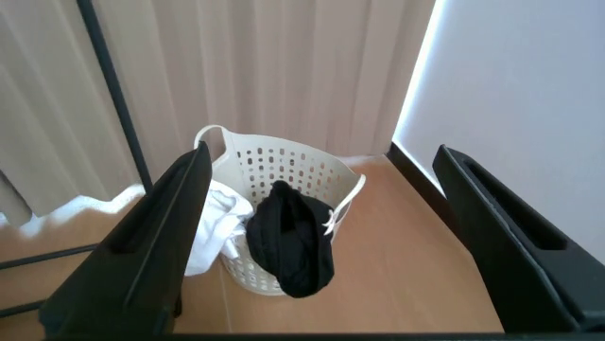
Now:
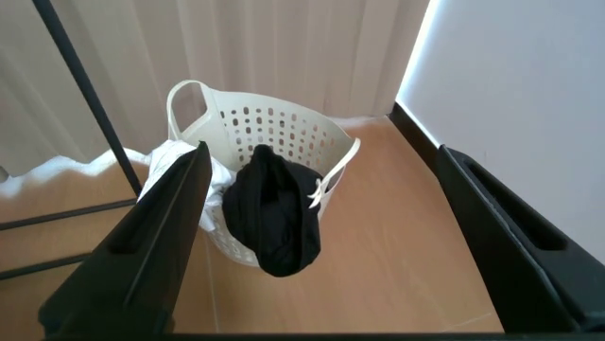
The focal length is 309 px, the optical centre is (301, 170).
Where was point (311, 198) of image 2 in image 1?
[325, 226]
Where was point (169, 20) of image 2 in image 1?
[193, 74]
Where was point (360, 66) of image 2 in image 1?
[359, 111]
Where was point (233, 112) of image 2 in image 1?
[248, 152]
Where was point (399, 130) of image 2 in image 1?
[396, 168]
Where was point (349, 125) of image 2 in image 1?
[350, 163]
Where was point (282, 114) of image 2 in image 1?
[292, 153]
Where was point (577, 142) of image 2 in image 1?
[554, 175]
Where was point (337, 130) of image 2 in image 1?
[343, 167]
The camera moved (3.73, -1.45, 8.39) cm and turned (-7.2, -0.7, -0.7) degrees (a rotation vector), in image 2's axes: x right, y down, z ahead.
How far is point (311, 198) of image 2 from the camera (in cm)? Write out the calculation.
Same point in image 1: (325, 226)
Lens distortion: small
Corrected for the turn = (325, 226) rotated by (7.2, 0.7, 0.7) degrees = (328, 187)
Shift in x = 328 − 311 = 17 px
Pixels from centre = 328 − 301 = 27 px
Depth = (focal length × move right − pixels from centre × move ahead) / shift = (309 × 3.73 − 27 × 8.39) / 17 = (1152.57 − 226.53) / 17 = 926.04 / 17 = 54.5 cm
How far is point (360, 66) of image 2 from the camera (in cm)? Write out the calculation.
Same point in image 1: (359, 111)
Lens distortion: small
Corrected for the turn = (359, 111) rotated by (7.2, 0.7, 0.7) degrees = (366, 70)
Shift in x = 366 − 360 = 6 px, too small to triangulate
Estimated depth ≈ 111.4 cm
